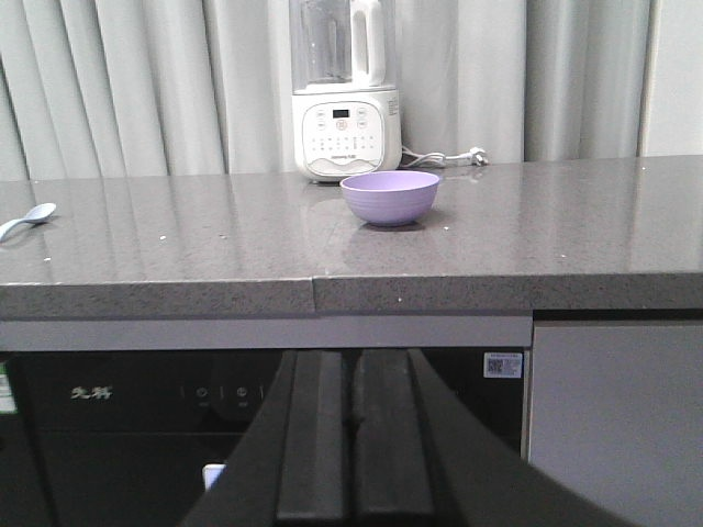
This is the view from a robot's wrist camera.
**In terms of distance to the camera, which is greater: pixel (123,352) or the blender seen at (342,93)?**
Looks like the blender seen at (342,93).

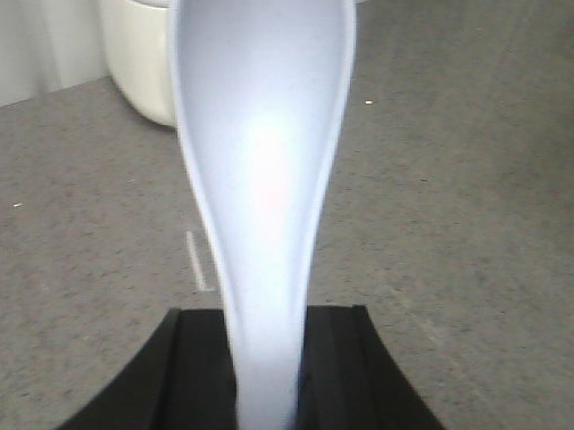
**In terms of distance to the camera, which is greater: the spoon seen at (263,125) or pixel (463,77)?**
Looks like pixel (463,77).

